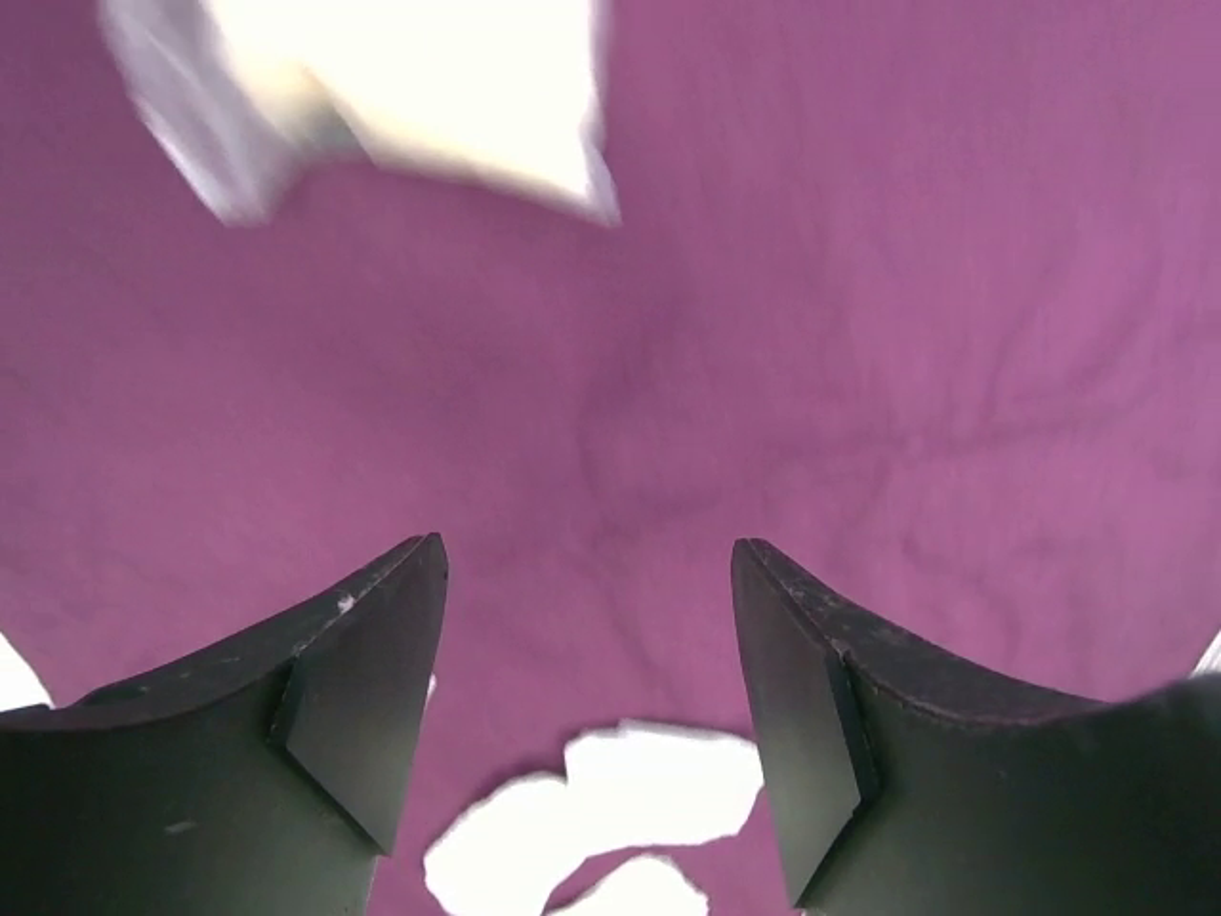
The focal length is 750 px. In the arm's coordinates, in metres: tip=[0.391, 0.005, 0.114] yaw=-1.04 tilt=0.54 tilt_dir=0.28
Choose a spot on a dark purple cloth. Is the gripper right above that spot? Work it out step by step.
Dark purple cloth: at (891, 329)
Spot straight below the gripper: (552, 414)
Error right in the picture ≈ 0.111 m
Error up in the picture ≈ 0.024 m
Picture right, in the arm's axes = (cos(yaw), sin(yaw)) = (cos(-1.04), sin(-1.04)) = (0.506, -0.862)
Picture up, in the arm's axes = (-sin(yaw), cos(yaw)) = (0.862, 0.506)
Move = error right × picture right + error up × picture up = 0.111 × (0.506, -0.862) + 0.024 × (0.862, 0.506) = (0.077, -0.084) m
New position = tip + move = (0.391, 0.005) + (0.077, -0.084) = (0.468, -0.079) m
Length of the move = √(0.077² + (-0.084)²) = 0.114 m
Lined up (within 0.02 m)? 0.114 ≥ 0.02, so no
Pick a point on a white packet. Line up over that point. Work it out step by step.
White packet: at (477, 90)
Spot straight below the gripper: (552, 414)
Error right in the picture ≈ -0.017 m
Error up in the picture ≈ 0.090 m
Picture right, in the arm's axes = (cos(yaw), sin(yaw)) = (cos(-1.04), sin(-1.04)) = (0.506, -0.862)
Picture up, in the arm's axes = (-sin(yaw), cos(yaw)) = (0.862, 0.506)
Move = error right × picture right + error up × picture up = -0.017 × (0.506, -0.862) + 0.090 × (0.862, 0.506) = (0.069, 0.060) m
New position = tip + move = (0.391, 0.005) + (0.069, 0.060) = (0.460, 0.065) m
Length of the move = √(0.069² + 0.060²) = 0.091 m
Lined up already (within 0.02 m)? 0.091 ≥ 0.02, so no
